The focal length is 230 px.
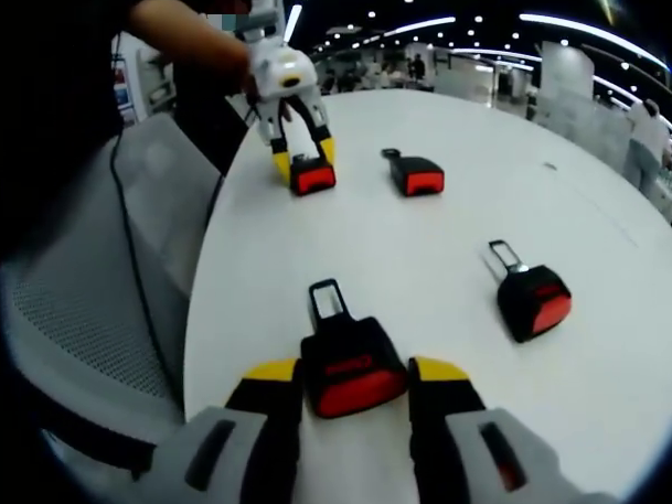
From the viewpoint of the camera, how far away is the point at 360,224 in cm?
22.6

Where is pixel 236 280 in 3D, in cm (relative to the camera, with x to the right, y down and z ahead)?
(-8.9, 2.5, 19.4)

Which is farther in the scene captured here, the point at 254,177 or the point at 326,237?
the point at 254,177

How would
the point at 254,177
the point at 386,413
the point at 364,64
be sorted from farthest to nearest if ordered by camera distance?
the point at 364,64 → the point at 254,177 → the point at 386,413

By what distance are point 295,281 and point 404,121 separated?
0.551m

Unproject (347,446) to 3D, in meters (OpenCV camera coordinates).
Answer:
(0.005, 0.104, 0.093)

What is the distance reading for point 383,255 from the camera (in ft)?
0.631

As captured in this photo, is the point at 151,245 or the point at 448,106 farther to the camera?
the point at 448,106

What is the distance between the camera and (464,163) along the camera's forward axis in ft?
1.021

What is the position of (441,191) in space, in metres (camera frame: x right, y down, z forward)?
(0.120, -0.070, 0.241)

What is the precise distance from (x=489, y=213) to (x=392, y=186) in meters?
0.121

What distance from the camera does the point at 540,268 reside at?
0.119m

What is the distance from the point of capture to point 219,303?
6.97 inches

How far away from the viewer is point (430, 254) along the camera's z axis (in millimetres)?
185

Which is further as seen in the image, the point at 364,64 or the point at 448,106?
the point at 364,64

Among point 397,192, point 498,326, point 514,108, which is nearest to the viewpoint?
point 498,326

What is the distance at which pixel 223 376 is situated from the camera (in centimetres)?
13.0

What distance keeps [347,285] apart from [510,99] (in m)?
5.830

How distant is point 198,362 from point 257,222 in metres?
0.166

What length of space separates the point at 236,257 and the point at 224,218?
90mm

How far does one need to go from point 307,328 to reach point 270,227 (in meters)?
0.131

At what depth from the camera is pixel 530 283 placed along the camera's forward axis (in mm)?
112

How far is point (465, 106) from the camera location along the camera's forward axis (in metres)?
0.779
